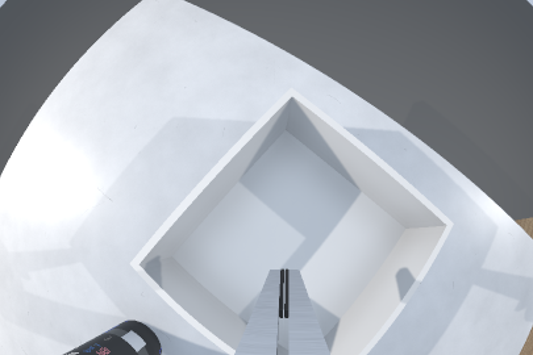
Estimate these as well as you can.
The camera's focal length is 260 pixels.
Identify whether the end effector should move up or down in the wrist image to point at the spot at (274, 112).
Answer:
Up.
I want to know the distance between the gripper fingertips and the bin located at (302, 225).
Answer:
10.0 cm.
Would the gripper have to move left or right to meet the spot at (217, 263)?
Answer:
Left.
From the fingertips, how far forward (along the gripper axis) is the spot at (217, 263)?
Answer:
7.6 cm.
